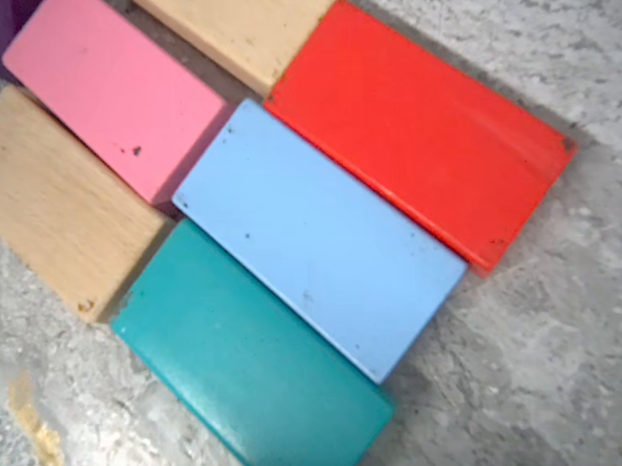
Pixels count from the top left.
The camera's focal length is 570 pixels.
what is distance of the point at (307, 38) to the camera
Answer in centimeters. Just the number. 12.9
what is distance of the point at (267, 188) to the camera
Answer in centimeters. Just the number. 12.4
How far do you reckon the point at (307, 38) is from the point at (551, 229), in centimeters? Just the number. 6.7
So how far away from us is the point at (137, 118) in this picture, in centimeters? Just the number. 13.3
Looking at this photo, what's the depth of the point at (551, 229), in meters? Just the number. 0.125
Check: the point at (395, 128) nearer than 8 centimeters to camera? No.
